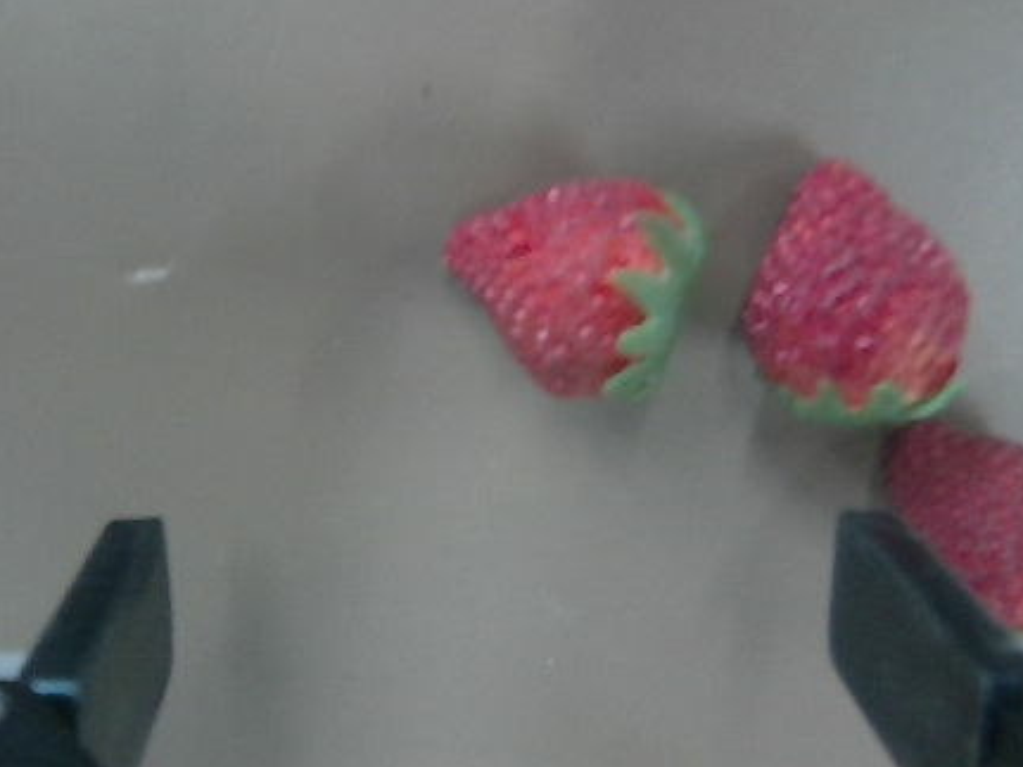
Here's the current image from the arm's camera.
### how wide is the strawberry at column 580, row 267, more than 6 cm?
no

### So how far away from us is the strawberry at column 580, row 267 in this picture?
Approximately 150 mm.

